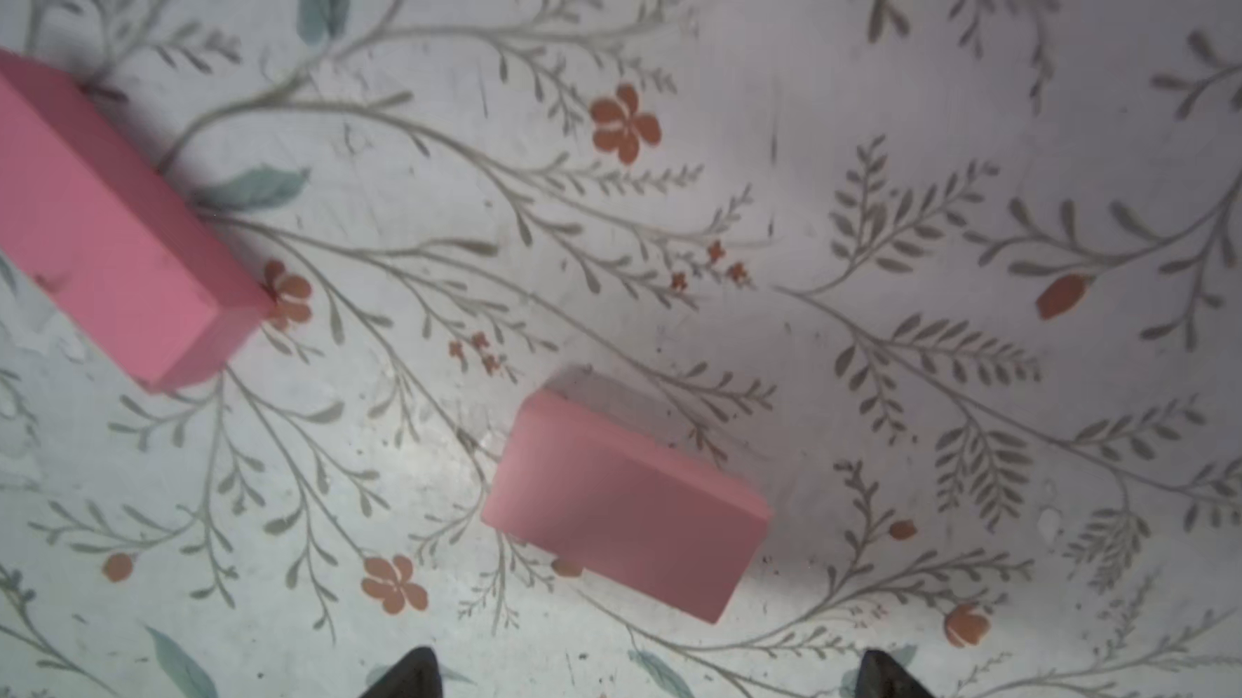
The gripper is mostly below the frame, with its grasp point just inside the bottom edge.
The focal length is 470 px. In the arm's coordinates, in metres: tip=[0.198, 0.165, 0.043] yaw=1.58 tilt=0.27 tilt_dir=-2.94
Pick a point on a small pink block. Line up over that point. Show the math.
Small pink block: at (596, 495)
Spot straight below the gripper: (658, 588)
Gap right in the image ≈ -0.013 m
Gap up in the image ≈ 0.031 m
Image right, in the arm's axes = (cos(yaw), sin(yaw)) = (cos(1.58), sin(1.58)) = (-0.009, 1.000)
Image up, in the arm's axes = (-sin(yaw), cos(yaw)) = (-1.000, -0.009)
Move = gap right * image right + gap up * image up = -0.013 * (-0.009, 1.000) + 0.031 * (-1.000, -0.009) = (-0.031, -0.013) m
Goal = tip + move = (0.198, 0.165) + (-0.031, -0.013) = (0.167, 0.152) m
Length of the move = sqrt((-0.031)^2 + (-0.013)^2) = 0.034 m
Lined up to begin with (within 0.02 m)? 0.034 >= 0.02, so no
